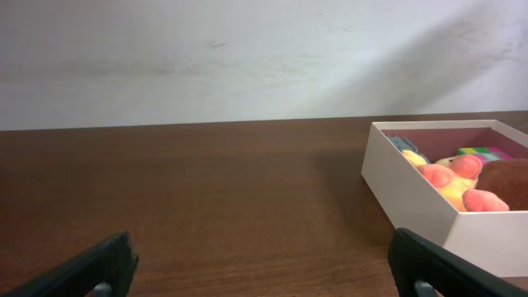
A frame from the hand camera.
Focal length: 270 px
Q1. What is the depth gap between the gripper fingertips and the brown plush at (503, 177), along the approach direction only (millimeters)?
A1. 179 mm.

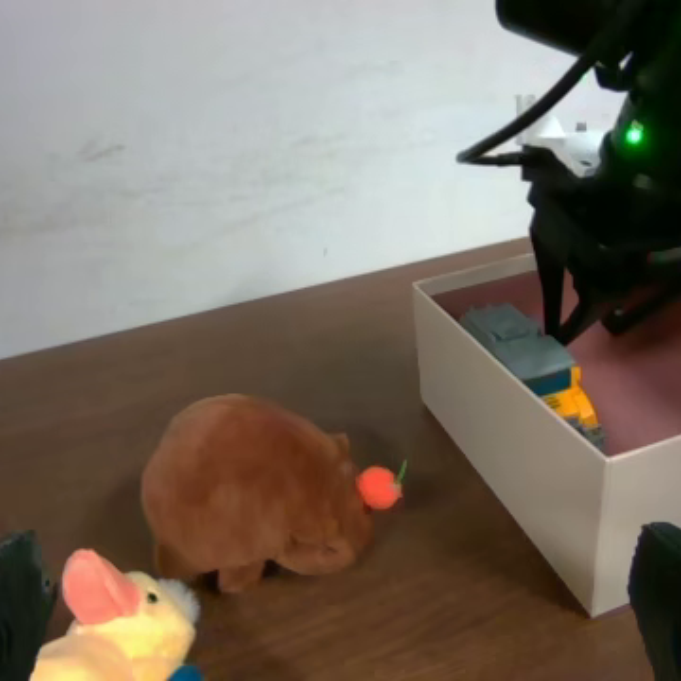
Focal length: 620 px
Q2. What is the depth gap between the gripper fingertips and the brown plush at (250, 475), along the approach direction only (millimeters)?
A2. 156 mm.

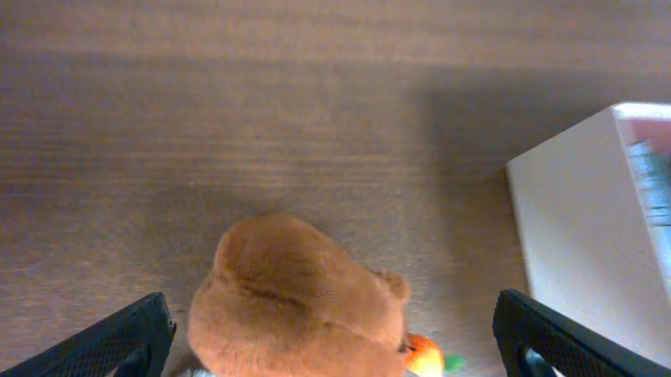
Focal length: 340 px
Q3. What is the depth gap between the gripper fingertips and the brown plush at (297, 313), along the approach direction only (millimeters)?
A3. 25 mm.

